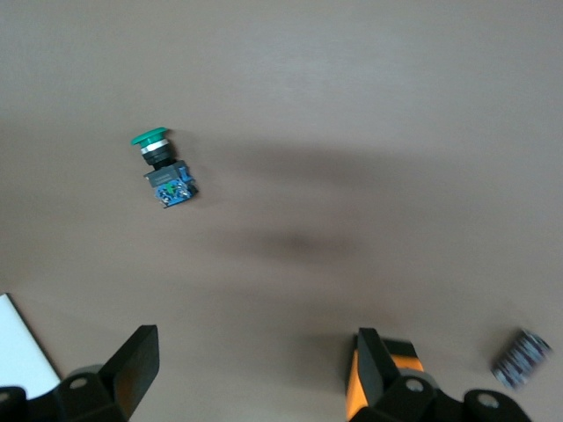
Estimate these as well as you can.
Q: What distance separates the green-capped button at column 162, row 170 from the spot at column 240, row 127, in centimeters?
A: 9.1 centimeters
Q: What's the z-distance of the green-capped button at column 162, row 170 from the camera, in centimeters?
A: 34.5 centimeters
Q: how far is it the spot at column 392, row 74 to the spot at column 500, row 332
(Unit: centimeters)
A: 31.3 centimeters
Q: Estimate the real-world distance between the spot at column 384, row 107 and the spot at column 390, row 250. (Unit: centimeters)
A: 15.1 centimeters
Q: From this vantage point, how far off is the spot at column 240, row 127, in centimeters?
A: 35.2 centimeters
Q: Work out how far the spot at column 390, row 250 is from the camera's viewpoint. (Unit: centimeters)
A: 37.3 centimeters
